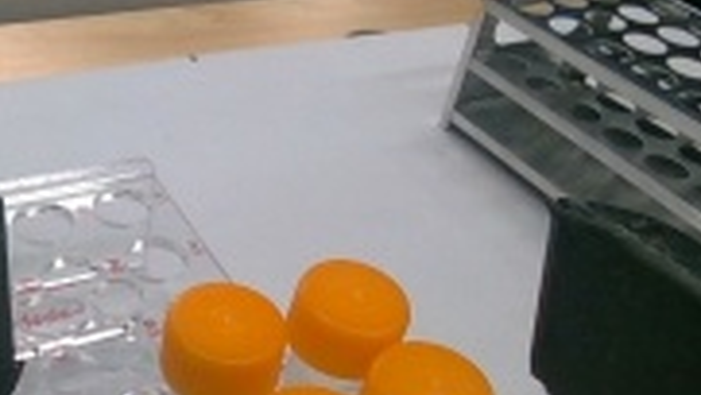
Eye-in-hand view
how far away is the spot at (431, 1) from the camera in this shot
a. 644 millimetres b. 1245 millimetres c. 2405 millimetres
a. 644 millimetres
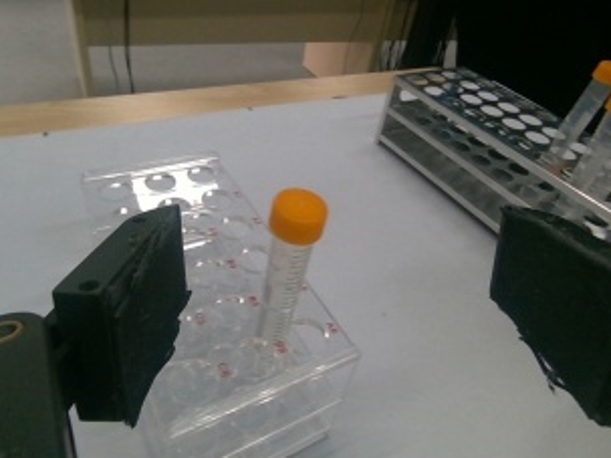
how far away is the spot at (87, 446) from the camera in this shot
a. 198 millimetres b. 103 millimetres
a. 198 millimetres
